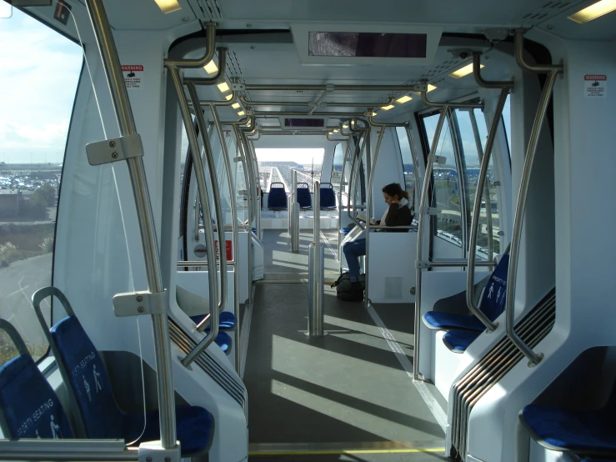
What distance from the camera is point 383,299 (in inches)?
255

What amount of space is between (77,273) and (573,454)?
7.20 ft

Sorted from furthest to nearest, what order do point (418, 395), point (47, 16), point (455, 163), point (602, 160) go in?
point (455, 163) → point (418, 395) → point (602, 160) → point (47, 16)

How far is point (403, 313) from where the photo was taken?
6.08m

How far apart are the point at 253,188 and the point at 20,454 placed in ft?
20.2

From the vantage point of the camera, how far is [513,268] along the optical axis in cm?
257

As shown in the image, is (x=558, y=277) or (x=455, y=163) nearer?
(x=558, y=277)

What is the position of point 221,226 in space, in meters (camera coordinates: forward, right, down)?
(2.80, -0.45, -0.02)

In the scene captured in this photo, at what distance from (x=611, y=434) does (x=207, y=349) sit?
193cm

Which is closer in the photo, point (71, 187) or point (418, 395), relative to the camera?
point (71, 187)

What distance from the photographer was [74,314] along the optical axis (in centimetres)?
214

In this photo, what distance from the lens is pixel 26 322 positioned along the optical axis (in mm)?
1755

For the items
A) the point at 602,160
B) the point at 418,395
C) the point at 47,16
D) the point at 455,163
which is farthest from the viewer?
the point at 455,163

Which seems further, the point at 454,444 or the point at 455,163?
the point at 455,163

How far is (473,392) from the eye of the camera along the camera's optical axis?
2.85m

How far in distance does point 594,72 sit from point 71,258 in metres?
2.49

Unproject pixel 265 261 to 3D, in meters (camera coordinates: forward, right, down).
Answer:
(9.23, -0.73, 0.52)

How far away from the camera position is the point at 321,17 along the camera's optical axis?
93.2 inches

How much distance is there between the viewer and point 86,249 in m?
2.21

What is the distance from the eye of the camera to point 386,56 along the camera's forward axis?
8.58 ft

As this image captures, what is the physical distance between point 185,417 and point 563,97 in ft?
7.55

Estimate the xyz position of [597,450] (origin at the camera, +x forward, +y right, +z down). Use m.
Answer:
(2.17, 1.16, 0.88)

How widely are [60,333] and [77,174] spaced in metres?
0.61
